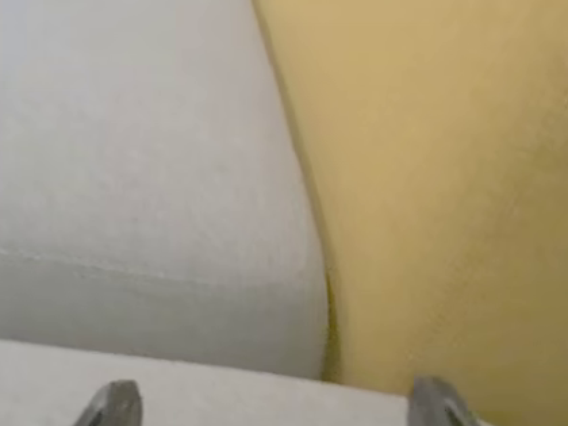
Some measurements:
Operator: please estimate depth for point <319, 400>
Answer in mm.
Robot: 345 mm.
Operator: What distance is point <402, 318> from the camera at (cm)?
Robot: 48.3 cm.
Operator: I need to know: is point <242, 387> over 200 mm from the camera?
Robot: Yep.
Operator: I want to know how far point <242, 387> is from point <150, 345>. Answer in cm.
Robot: 12.2 cm.
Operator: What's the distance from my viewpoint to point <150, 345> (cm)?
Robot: 43.6 cm.
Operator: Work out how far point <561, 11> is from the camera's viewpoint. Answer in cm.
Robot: 38.8 cm.
